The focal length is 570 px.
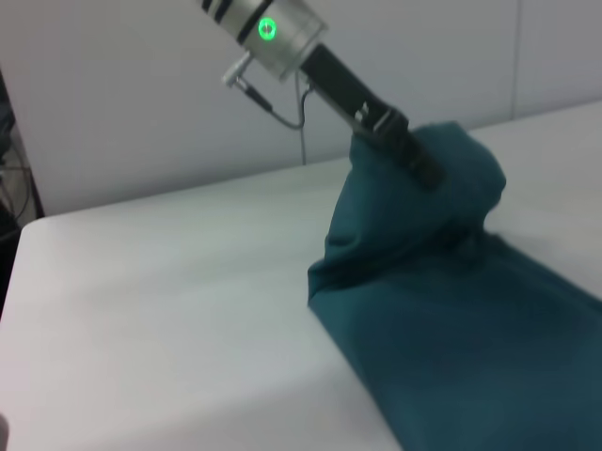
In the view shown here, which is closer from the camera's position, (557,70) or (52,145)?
(52,145)

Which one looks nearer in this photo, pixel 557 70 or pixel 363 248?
pixel 363 248

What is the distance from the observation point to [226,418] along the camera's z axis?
1.306ft

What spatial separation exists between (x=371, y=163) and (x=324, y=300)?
130 mm

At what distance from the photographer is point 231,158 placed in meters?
0.865

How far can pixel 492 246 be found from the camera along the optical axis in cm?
56.2

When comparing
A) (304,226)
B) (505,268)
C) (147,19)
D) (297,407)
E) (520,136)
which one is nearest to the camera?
(297,407)

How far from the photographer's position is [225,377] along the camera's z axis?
1.439 ft

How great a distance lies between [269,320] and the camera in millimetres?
501

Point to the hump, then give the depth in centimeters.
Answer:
[463, 174], 53.8 centimeters

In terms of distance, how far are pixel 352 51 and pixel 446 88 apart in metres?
0.176

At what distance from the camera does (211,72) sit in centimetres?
80.6

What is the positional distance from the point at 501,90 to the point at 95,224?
669 millimetres

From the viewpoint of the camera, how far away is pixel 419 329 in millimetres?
460

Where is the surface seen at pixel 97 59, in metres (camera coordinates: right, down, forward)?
(-0.275, -0.220, 0.754)

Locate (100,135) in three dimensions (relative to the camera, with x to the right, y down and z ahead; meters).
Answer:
(-0.286, -0.127, 0.793)

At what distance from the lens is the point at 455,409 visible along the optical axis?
379 millimetres

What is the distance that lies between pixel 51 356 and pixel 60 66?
423mm
